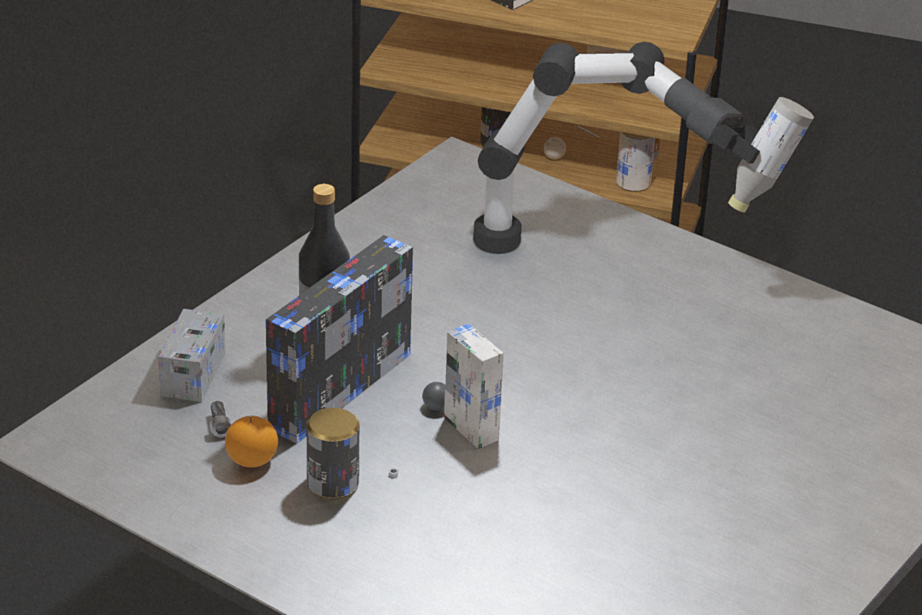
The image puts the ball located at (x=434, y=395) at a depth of 3.4 metres.
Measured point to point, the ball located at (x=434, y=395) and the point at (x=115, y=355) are 1.5 metres apart.
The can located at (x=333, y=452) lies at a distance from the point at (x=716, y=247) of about 0.9 metres.
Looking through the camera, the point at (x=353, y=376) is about 3.4 metres away.
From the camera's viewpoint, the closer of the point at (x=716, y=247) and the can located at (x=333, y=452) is the can located at (x=333, y=452).
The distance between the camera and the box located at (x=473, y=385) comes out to 3.3 metres.
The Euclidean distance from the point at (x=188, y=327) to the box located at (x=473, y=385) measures 0.5 metres.
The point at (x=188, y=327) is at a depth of 3.4 metres.
